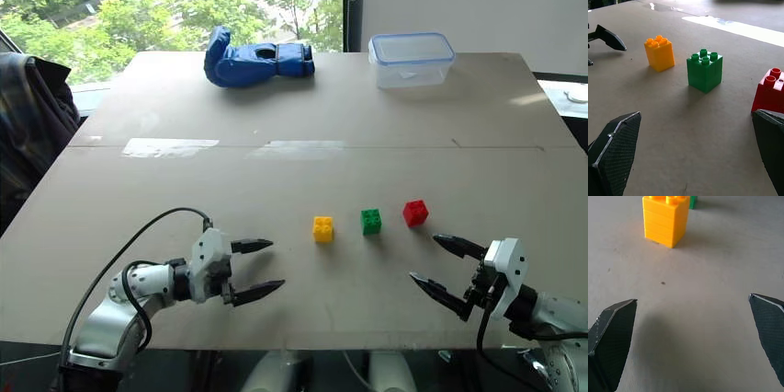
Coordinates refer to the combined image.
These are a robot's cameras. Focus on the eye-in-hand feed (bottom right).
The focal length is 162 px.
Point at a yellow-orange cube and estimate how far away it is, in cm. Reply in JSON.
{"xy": [666, 220], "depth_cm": 14.0}
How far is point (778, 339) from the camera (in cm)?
7.2
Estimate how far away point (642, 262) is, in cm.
14.3
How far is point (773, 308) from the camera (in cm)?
7.7
